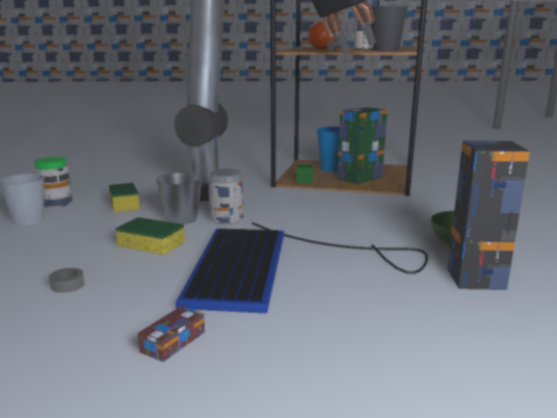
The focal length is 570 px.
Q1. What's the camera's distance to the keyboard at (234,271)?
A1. 87 centimetres.

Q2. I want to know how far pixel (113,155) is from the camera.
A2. 172 centimetres.

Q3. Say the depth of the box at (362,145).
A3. 136 centimetres.

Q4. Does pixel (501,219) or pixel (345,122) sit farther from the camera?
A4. Pixel (345,122).

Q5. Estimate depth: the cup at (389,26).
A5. 125 centimetres.

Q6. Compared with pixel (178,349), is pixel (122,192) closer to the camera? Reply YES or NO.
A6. NO.

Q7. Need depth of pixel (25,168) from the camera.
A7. 156 centimetres.

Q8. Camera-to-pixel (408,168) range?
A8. 129 centimetres.

